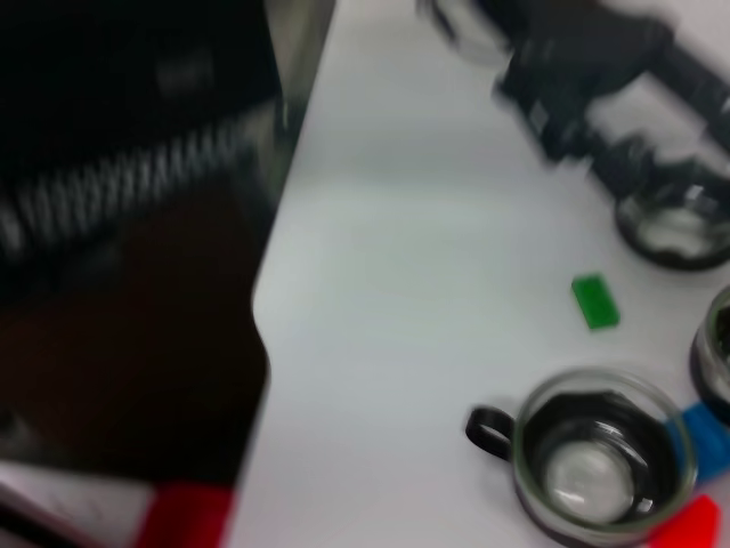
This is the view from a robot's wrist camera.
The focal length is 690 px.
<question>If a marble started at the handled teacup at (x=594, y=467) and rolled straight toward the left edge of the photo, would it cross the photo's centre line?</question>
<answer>yes</answer>
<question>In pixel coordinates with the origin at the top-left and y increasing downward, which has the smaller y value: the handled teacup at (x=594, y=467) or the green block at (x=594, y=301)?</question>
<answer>the green block</answer>
